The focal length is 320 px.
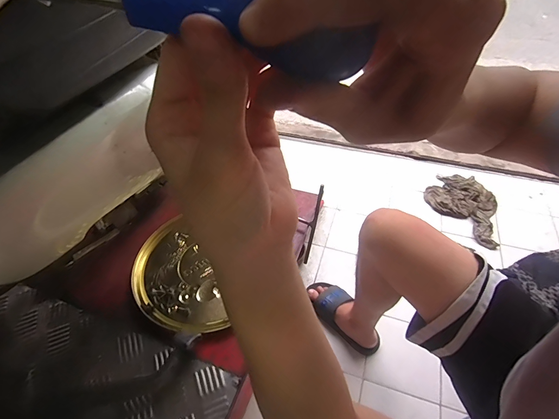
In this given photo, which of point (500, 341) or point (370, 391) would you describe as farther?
point (370, 391)

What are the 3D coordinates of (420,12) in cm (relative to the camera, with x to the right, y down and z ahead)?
(4.2, -5.8, 9.4)

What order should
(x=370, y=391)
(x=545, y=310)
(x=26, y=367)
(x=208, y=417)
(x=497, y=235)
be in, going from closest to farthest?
1. (x=208, y=417)
2. (x=26, y=367)
3. (x=545, y=310)
4. (x=370, y=391)
5. (x=497, y=235)

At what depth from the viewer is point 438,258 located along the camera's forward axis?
0.513 m

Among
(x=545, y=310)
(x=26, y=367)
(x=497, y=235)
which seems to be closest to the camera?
(x=26, y=367)

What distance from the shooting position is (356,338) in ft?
2.815

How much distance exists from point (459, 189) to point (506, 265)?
325 millimetres

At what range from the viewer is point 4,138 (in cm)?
27.5

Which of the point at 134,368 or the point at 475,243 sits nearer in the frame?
the point at 134,368

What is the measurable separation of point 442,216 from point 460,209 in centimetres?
7.3

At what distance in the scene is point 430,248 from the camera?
20.31 inches

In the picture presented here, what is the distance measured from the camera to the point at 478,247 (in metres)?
1.094

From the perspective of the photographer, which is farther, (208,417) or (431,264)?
(431,264)

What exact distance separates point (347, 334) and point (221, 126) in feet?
2.839

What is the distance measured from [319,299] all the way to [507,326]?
49.2 centimetres

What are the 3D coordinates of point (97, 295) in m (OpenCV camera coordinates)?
(-0.328, 0.156, 0.578)

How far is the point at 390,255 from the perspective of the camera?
542mm

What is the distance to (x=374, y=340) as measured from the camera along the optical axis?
84.4 centimetres

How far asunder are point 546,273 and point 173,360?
1.106 m

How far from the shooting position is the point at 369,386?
2.714 feet

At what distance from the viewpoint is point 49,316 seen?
51.8 centimetres

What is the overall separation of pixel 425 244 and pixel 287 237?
1.330ft

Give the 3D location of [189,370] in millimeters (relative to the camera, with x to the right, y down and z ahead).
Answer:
(-126, 226, 447)
